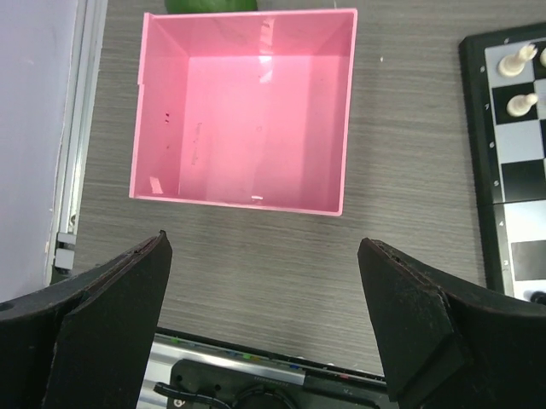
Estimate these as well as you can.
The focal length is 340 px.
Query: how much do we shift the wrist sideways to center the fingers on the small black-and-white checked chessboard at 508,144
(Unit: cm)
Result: For the small black-and-white checked chessboard at 508,144: 19.4 cm right.
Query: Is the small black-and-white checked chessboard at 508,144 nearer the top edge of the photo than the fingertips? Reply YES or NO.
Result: YES.
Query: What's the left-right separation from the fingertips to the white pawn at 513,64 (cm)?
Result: Should be 19.2 cm right.
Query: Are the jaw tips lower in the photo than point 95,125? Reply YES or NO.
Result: YES.
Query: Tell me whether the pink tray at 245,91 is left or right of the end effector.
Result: Left.
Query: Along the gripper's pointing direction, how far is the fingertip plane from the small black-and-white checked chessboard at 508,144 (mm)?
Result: The small black-and-white checked chessboard at 508,144 is 126 mm ahead.
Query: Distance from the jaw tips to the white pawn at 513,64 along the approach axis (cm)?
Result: Roughly 16.8 cm.
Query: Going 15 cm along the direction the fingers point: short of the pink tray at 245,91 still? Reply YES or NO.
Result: YES
